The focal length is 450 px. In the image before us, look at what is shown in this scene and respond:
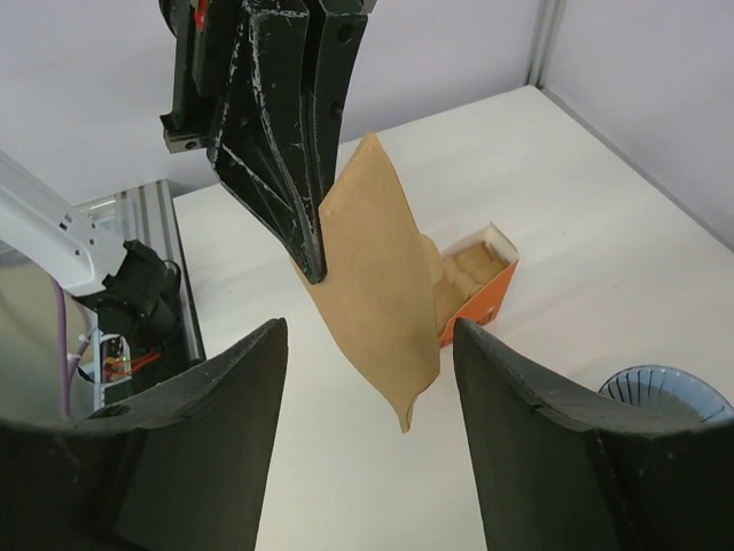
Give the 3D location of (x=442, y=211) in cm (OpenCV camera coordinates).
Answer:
(10.7, -10.1, 68.6)

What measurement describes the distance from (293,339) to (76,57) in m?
0.477

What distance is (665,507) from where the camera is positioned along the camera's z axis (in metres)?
0.047

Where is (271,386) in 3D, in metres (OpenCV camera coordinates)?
(-0.028, 0.031, 0.126)

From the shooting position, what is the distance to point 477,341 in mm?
117

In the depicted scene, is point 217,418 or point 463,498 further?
point 463,498

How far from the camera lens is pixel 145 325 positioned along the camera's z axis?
0.523 meters

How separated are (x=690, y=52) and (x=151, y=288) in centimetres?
74.7

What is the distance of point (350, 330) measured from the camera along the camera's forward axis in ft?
0.727

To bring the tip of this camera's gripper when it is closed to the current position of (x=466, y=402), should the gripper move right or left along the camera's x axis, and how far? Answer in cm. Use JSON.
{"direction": "right", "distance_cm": 2.8}

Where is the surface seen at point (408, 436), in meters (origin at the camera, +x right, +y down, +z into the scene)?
(0.040, 0.174, 0.490)

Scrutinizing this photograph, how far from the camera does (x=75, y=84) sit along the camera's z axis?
0.618m

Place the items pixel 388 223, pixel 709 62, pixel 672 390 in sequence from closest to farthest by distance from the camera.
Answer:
pixel 388 223, pixel 672 390, pixel 709 62

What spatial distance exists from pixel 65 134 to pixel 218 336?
1.303ft

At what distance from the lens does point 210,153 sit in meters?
0.224

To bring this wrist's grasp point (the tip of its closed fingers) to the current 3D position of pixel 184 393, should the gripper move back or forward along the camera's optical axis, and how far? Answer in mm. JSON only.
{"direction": "back", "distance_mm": 64}

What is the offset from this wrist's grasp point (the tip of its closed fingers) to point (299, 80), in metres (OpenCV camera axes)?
(-0.028, -0.096, 0.031)

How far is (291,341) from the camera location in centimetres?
57.0

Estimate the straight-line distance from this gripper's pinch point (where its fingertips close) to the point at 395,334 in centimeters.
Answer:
4.1

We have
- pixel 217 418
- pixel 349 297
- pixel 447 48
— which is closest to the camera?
pixel 217 418

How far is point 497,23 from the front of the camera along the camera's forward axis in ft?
2.563

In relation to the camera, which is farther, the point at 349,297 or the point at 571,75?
the point at 571,75

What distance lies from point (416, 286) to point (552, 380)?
0.079 metres

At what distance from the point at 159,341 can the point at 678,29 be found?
0.794m

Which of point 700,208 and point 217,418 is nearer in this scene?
point 217,418

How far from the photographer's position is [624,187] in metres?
0.690

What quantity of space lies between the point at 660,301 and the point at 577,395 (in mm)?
586
